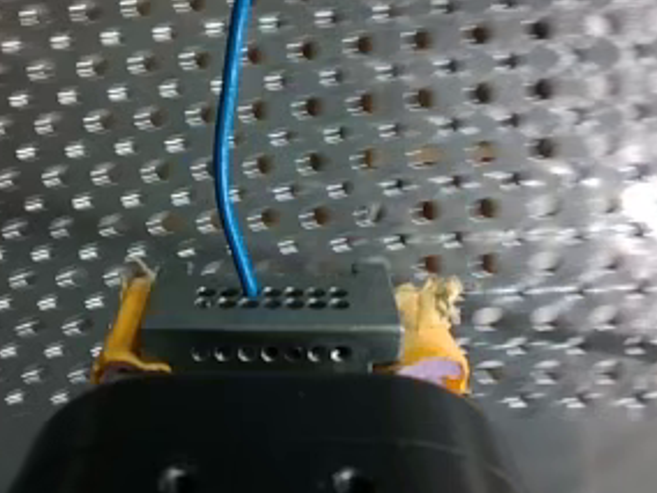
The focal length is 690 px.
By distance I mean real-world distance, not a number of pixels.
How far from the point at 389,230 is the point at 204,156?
0.075 metres

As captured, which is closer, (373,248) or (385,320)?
(385,320)

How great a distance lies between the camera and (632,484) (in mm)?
263

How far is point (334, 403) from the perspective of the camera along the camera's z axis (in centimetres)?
8.1

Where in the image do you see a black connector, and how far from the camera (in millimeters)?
(267, 315), 112 millimeters

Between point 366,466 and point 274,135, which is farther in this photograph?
point 274,135

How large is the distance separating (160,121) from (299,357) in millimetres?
173

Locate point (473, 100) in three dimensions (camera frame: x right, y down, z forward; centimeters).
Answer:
(5.0, -5.1, 25.0)

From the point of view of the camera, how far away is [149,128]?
10.21 inches

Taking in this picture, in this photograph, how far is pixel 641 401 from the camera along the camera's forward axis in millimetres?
259

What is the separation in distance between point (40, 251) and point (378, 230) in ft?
0.442

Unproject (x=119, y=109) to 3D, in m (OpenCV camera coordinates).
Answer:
(-0.079, -0.052, 0.259)

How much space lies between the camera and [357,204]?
10.13 inches

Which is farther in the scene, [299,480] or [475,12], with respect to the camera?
[475,12]

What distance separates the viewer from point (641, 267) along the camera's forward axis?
25.3 centimetres

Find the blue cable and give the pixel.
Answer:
[225, 151]

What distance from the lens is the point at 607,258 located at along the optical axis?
25.3 centimetres

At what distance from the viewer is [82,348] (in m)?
0.274

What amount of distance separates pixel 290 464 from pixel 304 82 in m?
0.198
